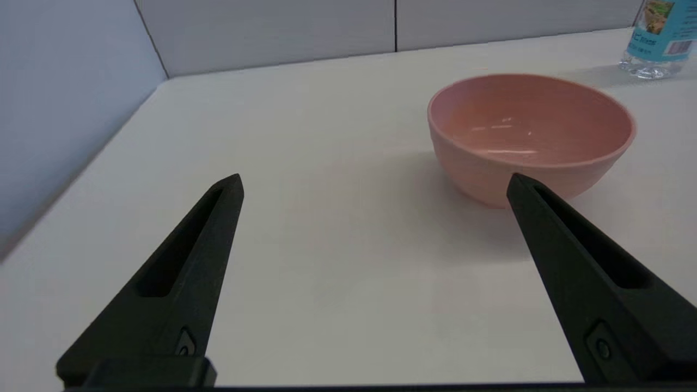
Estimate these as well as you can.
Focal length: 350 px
Q1. Looking at this photo, what's the depth of the spot at (264, 251) (millimetres)?
A1. 293

Q2. What's the distance from my viewpoint to the spot at (415, 182) (millimetres)?
A2. 342

Q3. How far are the spot at (411, 148) and the spot at (82, 93) from each other (millimetres)?
A3. 424

Q4. In this picture, how far from the camera is the spot at (359, 74) (millimetres)?
A4. 554

Q5. Give the depth of the spot at (411, 148) relative to the camera. I need it in millimetres.
A5. 386

Q6. At what distance from the camera does the spot at (244, 287) appear (millimetres)?
A6. 268

Q7. Depth reading at the spot at (324, 133) (millimetres)?
A7. 427

